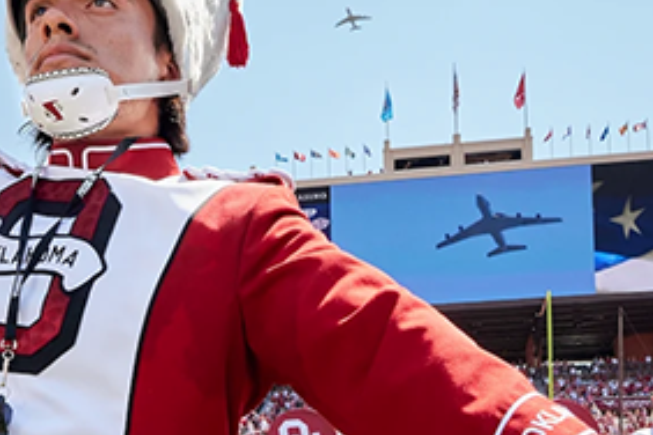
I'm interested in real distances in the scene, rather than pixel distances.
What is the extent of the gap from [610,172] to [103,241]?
4646 centimetres

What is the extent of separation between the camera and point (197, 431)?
72.7 inches

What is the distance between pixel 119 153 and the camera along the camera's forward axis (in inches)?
87.0

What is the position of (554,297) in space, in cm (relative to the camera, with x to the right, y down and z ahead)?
(870, 307, 4496)

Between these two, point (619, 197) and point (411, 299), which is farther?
point (619, 197)

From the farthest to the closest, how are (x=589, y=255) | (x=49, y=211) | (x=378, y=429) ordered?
1. (x=589, y=255)
2. (x=49, y=211)
3. (x=378, y=429)

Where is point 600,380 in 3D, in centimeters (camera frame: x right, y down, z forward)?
(1103, 659, 4721)

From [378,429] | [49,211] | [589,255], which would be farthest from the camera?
[589,255]

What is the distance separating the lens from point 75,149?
7.35ft

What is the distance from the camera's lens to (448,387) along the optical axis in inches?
65.8

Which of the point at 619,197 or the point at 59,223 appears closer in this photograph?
the point at 59,223

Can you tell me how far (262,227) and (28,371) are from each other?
1.51 feet

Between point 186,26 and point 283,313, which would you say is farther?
point 186,26

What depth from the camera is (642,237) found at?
4613cm

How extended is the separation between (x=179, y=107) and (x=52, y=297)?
646mm

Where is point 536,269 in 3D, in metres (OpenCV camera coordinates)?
(8.16, 2.05, 45.94)

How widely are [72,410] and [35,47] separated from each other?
814 millimetres

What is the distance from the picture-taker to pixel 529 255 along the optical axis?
4631cm

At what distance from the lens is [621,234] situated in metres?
46.0

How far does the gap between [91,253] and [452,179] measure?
46.6 meters

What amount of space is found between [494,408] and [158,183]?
775 millimetres

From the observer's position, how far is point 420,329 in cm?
175

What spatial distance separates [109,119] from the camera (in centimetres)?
218
